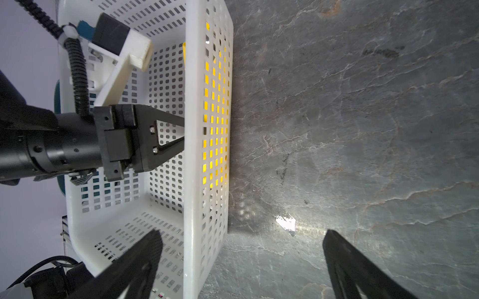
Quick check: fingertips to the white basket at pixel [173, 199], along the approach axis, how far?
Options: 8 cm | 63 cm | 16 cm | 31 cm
16 cm
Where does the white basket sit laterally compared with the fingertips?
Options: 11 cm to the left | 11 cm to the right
11 cm to the left
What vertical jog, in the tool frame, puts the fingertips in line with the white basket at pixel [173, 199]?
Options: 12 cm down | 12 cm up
12 cm down
